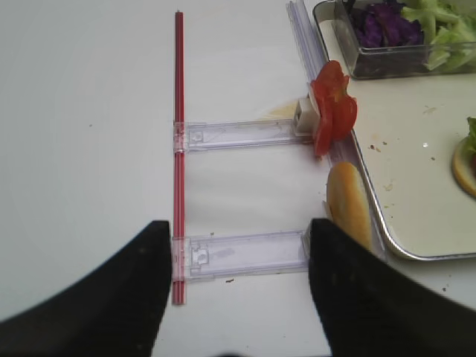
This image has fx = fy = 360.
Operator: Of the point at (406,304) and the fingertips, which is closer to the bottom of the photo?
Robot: The point at (406,304).
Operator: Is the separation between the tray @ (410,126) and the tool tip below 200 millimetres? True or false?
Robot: False.
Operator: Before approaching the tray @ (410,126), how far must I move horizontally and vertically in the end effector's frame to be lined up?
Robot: Right by 195 millimetres / down by 43 millimetres.
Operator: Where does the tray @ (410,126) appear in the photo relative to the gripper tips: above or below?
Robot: Above.
